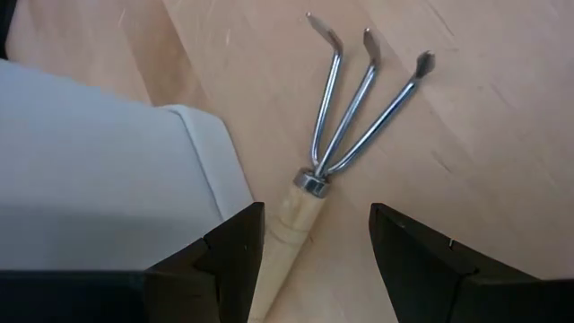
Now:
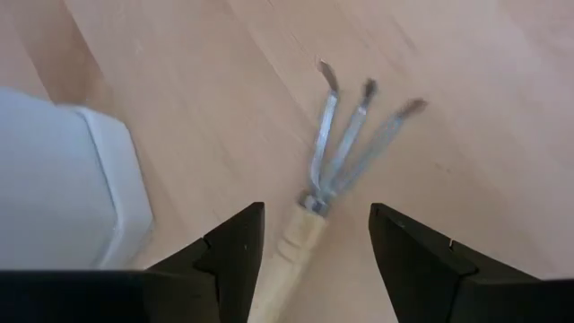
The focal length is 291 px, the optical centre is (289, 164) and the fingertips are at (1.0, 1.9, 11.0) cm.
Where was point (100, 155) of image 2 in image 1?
[199, 153]
